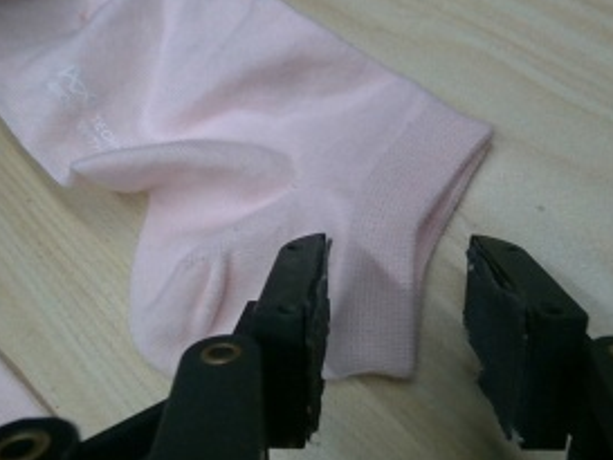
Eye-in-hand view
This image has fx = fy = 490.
distance from camera to point [81, 391] (inches)?
5.1 inches
distance from camera to point [358, 5] (inches)?
5.7 inches
distance from camera to point [299, 351] (inches)?
2.8 inches
distance from camera to point [382, 106] (inches)?
5.2 inches
distance from camera to point [465, 57] (inches)?
5.2 inches
distance from camera to point [578, 3] (inches)?
5.0 inches
If I'm looking through this camera, how far away is point [319, 34] (inches)?
5.7 inches
Judging from the image, how far is point [319, 34] from point [382, 106] (inches)?
1.2 inches
